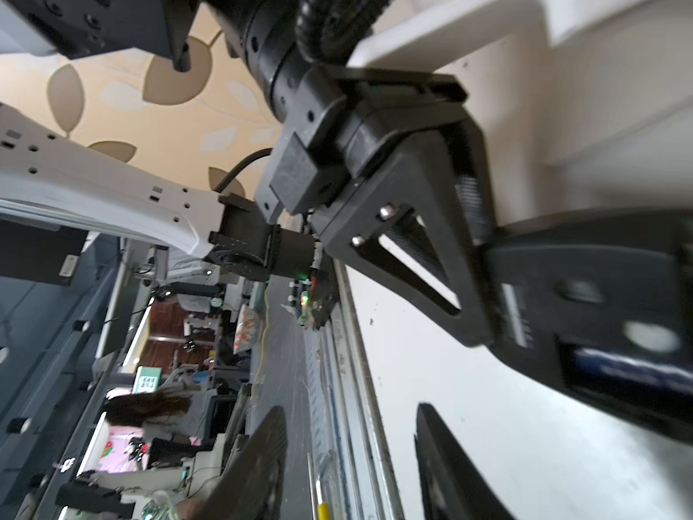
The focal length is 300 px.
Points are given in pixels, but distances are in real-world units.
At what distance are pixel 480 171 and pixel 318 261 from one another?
0.949ft

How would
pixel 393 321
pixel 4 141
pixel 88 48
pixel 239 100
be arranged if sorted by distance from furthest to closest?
pixel 239 100, pixel 4 141, pixel 393 321, pixel 88 48

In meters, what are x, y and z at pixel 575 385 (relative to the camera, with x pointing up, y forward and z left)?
(-0.037, 0.094, -0.072)

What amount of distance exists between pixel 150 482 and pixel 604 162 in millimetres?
1121

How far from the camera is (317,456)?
12.17 inches

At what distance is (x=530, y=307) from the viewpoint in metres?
0.102

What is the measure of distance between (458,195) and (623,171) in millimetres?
58

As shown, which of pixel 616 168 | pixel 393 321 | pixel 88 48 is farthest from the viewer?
pixel 393 321

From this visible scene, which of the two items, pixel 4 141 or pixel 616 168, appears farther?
pixel 4 141

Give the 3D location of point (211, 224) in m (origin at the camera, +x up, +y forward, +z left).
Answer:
(0.039, 0.349, 0.161)

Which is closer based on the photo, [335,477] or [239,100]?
[335,477]

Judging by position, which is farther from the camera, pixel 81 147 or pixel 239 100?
pixel 239 100

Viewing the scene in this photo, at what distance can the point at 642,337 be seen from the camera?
77 millimetres

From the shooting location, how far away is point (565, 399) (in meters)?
0.112

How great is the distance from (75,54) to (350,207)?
153mm

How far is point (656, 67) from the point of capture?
100mm

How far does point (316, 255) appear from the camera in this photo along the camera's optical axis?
40.4 centimetres

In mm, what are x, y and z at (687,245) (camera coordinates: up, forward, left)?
(3, 68, -77)

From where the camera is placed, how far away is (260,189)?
13.0 cm

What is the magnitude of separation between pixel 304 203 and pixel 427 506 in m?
0.104

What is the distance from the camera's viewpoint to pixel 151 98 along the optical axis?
58.9 centimetres

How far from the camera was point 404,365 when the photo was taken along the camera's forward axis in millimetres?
201

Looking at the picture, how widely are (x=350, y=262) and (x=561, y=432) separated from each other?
0.102 metres
